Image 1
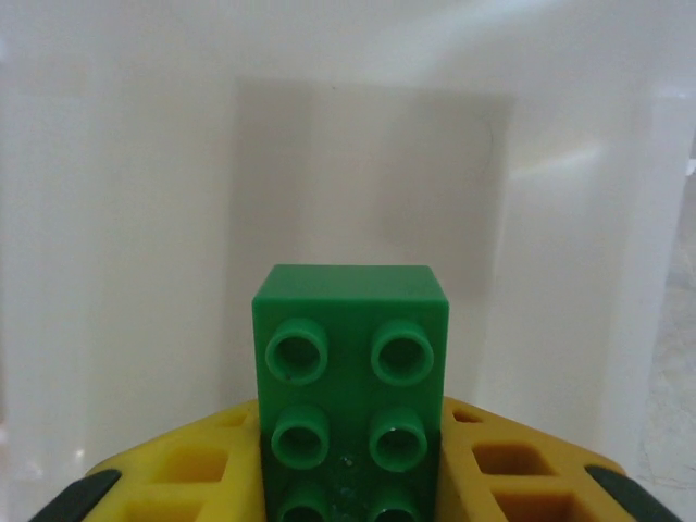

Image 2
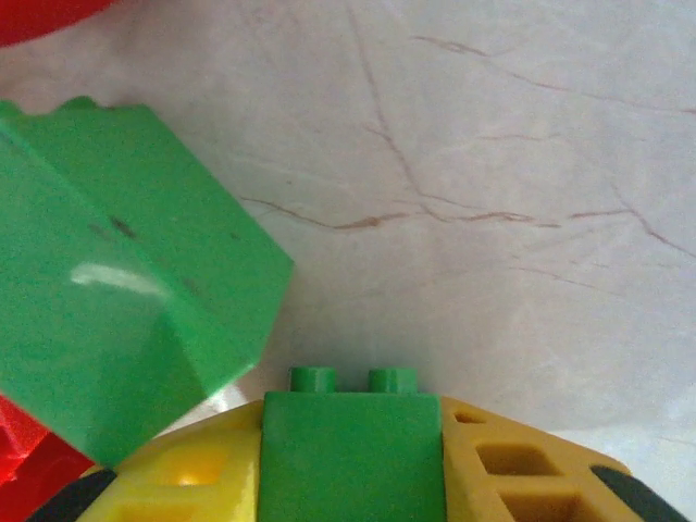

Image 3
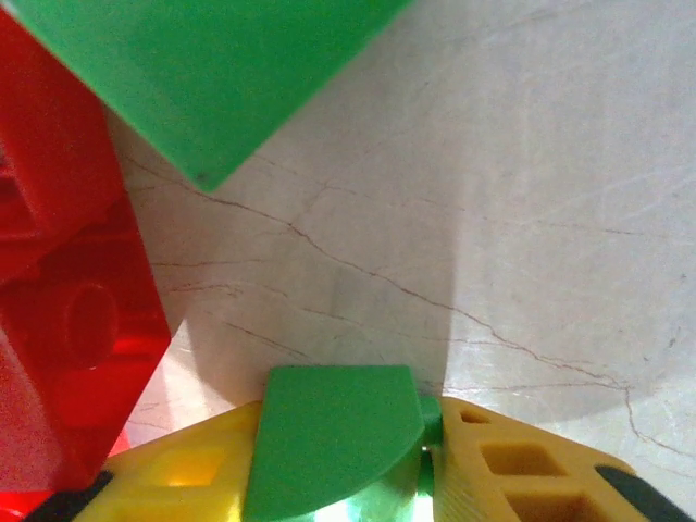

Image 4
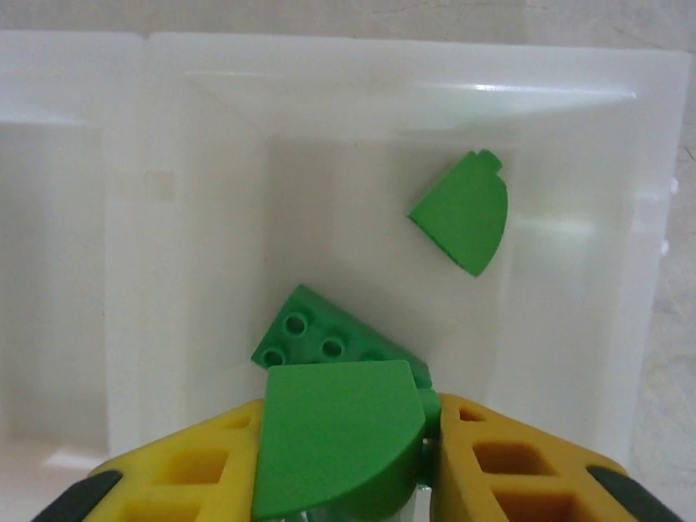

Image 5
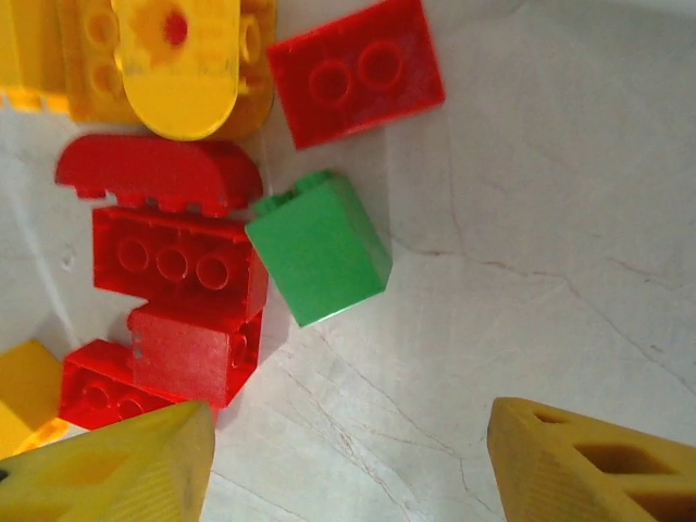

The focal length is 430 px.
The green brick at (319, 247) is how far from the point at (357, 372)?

Approximately 6.8 centimetres

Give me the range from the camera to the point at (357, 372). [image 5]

Approximately 17.6 centimetres

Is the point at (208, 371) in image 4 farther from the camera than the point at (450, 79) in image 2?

Yes

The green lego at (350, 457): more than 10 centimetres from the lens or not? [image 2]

No

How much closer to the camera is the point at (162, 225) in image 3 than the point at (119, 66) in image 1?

8.7 centimetres

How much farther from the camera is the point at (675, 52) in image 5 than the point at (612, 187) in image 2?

5.6 centimetres

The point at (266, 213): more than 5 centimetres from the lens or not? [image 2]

Yes

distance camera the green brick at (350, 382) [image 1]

Approximately 7.3 centimetres

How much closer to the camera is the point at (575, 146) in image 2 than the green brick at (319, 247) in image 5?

6.1 centimetres

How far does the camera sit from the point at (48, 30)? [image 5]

Approximately 14.2 centimetres

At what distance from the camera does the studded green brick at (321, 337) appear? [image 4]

Approximately 16.0 centimetres

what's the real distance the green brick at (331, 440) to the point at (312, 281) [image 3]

Approximately 2.7 centimetres

